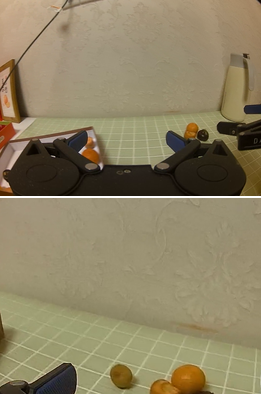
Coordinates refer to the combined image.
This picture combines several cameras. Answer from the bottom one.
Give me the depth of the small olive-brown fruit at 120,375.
approximately 13 inches
